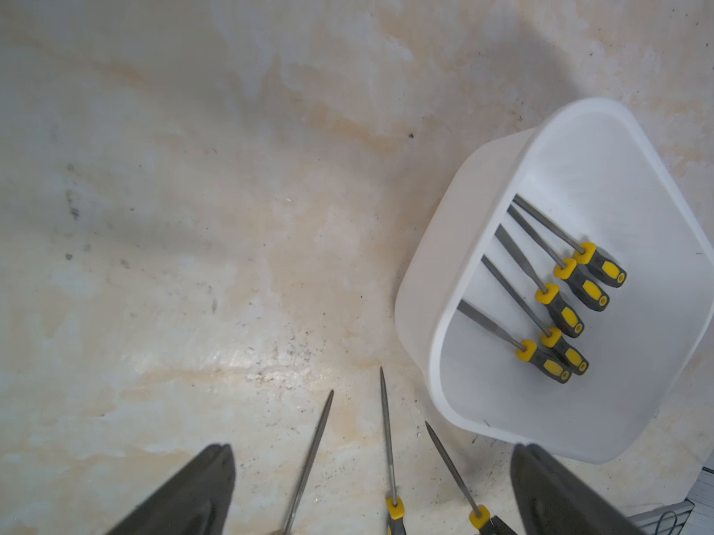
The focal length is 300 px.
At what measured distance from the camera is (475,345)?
8.91 inches

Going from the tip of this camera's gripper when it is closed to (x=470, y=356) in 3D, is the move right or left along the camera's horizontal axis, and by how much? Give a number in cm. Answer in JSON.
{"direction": "right", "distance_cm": 8.5}

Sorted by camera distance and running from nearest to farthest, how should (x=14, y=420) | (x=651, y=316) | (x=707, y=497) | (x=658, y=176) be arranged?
(x=14, y=420)
(x=658, y=176)
(x=651, y=316)
(x=707, y=497)

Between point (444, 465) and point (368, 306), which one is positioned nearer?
point (368, 306)

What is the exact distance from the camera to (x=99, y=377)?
0.476ft

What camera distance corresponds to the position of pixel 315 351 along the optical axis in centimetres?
18.3

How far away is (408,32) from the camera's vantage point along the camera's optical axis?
15.8cm

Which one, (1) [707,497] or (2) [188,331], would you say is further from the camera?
(1) [707,497]

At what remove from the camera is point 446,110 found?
6.92 inches

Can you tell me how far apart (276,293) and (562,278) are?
0.217 m

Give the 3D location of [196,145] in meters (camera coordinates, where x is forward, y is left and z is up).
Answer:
(0.137, 0.072, 0.051)

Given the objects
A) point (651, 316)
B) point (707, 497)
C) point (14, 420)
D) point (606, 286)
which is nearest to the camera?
point (14, 420)

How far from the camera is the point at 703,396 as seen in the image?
1.413 ft

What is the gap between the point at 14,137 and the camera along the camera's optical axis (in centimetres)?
11.7

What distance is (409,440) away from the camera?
231 mm

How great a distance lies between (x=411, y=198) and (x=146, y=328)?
156 mm

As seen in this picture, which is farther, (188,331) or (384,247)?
(384,247)

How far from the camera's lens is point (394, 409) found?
0.217m

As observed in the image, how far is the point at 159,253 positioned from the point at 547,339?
0.283m

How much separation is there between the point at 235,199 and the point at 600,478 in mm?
526

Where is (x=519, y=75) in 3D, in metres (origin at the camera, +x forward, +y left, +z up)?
(0.187, -0.100, 0.110)

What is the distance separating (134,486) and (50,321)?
97mm

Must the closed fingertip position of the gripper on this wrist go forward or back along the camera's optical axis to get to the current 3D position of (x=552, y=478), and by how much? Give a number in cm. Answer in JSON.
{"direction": "back", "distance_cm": 2.4}

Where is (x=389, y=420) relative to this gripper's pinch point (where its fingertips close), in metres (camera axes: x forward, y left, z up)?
(0.126, -0.023, -0.053)

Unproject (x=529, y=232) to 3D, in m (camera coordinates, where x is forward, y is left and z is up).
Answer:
(0.217, -0.126, 0.023)

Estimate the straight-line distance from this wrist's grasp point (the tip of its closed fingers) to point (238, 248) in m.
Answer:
0.107

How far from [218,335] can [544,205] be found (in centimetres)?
23.0
